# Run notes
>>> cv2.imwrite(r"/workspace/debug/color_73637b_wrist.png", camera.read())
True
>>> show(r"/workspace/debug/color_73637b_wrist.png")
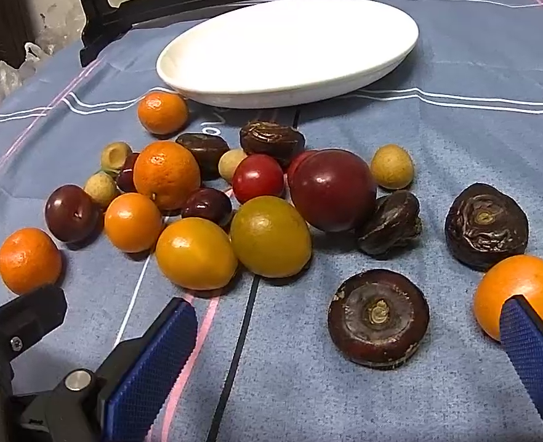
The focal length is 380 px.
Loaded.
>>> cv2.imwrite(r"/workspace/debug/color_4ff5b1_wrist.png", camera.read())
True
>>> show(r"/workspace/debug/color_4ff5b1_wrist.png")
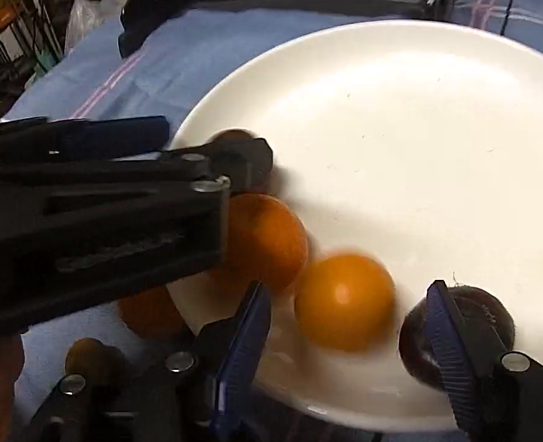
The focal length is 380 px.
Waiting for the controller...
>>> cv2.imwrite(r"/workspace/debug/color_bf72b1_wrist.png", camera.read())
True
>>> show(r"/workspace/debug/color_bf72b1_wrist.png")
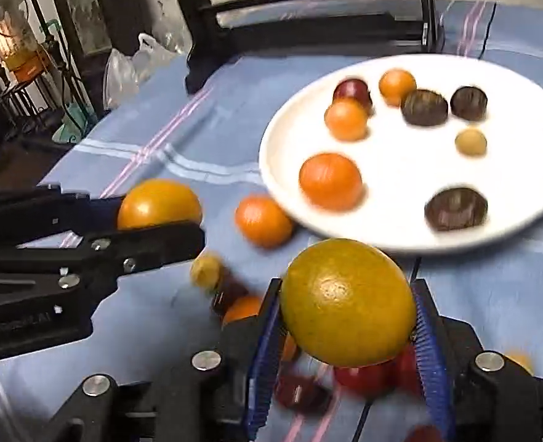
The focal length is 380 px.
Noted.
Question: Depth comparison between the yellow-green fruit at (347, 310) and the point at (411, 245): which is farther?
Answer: The point at (411, 245)

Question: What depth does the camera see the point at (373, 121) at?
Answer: 33.8 centimeters

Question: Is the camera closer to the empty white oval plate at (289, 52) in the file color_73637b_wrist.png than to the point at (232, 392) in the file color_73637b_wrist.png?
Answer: No

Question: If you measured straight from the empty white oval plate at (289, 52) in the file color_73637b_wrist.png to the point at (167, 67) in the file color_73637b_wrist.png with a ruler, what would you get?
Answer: 12.6 centimeters

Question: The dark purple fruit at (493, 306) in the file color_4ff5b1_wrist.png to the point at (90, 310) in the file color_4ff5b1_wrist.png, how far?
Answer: 20.3 centimeters

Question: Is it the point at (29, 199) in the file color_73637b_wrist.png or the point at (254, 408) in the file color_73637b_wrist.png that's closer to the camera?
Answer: The point at (254, 408) in the file color_73637b_wrist.png

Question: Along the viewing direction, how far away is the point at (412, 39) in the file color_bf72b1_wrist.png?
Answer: 38.8 centimeters

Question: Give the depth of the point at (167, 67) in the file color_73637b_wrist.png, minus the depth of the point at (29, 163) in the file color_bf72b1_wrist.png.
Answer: -206.4 centimeters

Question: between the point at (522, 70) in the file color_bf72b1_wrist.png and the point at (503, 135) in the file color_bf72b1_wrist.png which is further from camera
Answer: The point at (522, 70) in the file color_bf72b1_wrist.png

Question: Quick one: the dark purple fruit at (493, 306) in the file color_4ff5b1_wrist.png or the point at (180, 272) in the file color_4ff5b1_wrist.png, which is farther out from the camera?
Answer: The dark purple fruit at (493, 306) in the file color_4ff5b1_wrist.png

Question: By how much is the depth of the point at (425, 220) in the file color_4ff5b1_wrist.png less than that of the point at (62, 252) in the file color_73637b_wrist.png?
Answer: 6.3 centimeters

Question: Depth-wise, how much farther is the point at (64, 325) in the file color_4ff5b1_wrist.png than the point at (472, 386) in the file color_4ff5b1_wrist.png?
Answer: 13.0 centimeters

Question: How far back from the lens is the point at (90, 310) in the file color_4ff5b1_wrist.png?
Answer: 19.9 centimeters

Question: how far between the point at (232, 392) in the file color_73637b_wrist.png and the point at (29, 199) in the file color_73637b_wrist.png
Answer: 25.4 centimeters

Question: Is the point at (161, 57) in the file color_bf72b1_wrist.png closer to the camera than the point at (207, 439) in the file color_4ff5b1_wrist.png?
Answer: No

